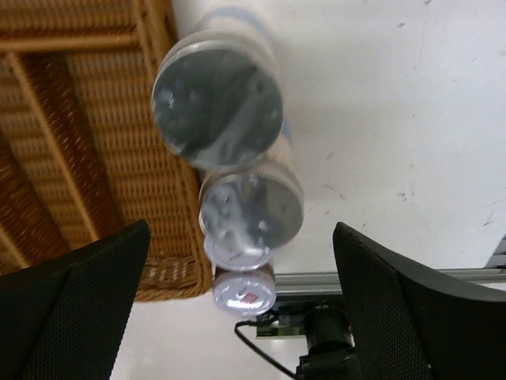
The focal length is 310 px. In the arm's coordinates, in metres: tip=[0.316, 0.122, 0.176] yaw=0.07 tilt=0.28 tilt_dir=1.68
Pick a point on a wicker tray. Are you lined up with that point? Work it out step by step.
Wicker tray: at (80, 59)
Going straight down, the gripper lands at: (241, 211)
Offset right in the image ~ -0.138 m
Offset up in the image ~ 0.046 m
Image right, in the arm's axes = (cos(yaw), sin(yaw)) = (cos(0.07), sin(0.07)) = (0.998, 0.070)
Image up, in the arm's axes = (-sin(yaw), cos(yaw)) = (-0.070, 0.998)
Move = offset right * image right + offset up * image up = -0.138 * (0.998, 0.070) + 0.046 * (-0.070, 0.998) = (-0.141, 0.036) m
Goal = tip + move = (0.316, 0.122) + (-0.141, 0.036) = (0.175, 0.158) m
Length of the move = sqrt((-0.141)**2 + 0.036**2) = 0.146 m
Lined up (within 0.02 m)? 0.146 >= 0.02, so no
